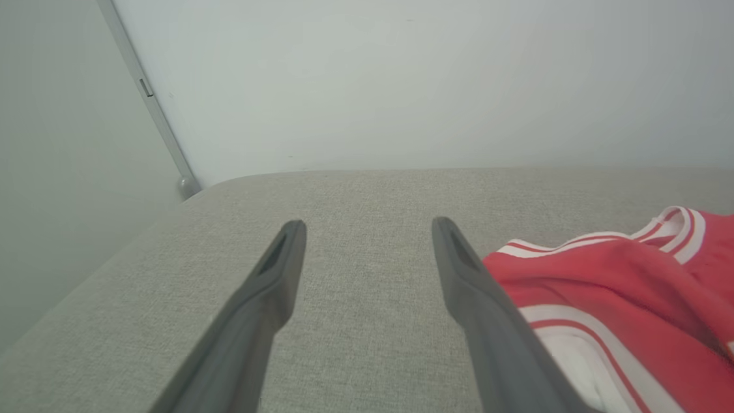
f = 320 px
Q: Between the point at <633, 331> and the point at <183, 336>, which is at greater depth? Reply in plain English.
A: The point at <183, 336> is more distant.
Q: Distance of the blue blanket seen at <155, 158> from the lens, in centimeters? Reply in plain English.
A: I can't spot any blue blanket.
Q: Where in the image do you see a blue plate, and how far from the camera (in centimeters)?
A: I don't see the blue plate anywhere in the frame.
